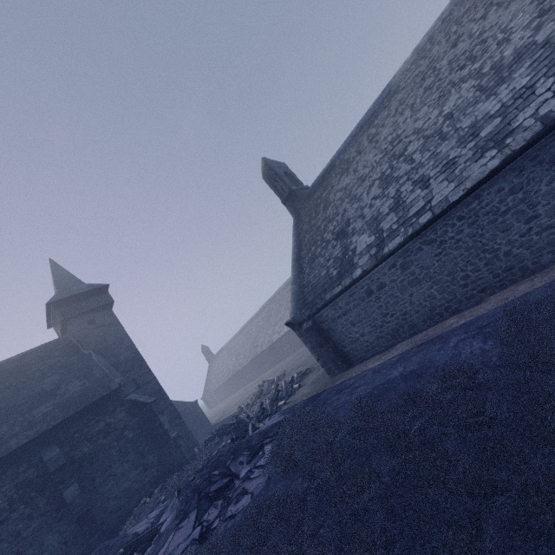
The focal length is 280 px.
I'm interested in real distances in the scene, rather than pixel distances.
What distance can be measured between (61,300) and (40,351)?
3.80 m

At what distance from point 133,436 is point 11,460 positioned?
557cm

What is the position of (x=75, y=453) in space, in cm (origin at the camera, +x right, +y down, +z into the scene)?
(-1129, 983, 1554)

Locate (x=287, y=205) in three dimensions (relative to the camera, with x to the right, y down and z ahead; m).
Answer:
(0.66, -4.73, 18.34)

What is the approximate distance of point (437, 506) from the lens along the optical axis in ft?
10.5

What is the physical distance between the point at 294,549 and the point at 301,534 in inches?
9.1

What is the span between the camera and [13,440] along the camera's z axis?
572 inches

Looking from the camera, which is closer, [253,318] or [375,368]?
[375,368]

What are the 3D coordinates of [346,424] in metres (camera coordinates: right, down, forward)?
(1.65, 3.53, 6.66)

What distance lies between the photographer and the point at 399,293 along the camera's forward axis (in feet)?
32.6

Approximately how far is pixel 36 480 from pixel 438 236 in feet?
71.1

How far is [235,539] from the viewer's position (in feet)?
18.3

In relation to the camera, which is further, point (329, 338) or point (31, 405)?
point (31, 405)

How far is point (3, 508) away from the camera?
13.2 m

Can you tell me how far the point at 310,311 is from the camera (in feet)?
41.6

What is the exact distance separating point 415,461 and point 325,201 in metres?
13.0

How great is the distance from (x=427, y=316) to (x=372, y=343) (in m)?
2.53

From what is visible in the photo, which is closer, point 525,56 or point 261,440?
point 525,56

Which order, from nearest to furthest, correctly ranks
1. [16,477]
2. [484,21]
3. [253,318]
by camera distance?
[484,21]
[16,477]
[253,318]

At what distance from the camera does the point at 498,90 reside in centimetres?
779

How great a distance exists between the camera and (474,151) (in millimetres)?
7805

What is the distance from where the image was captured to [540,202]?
693cm

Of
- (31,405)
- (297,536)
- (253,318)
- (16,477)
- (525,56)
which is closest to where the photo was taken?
(297,536)
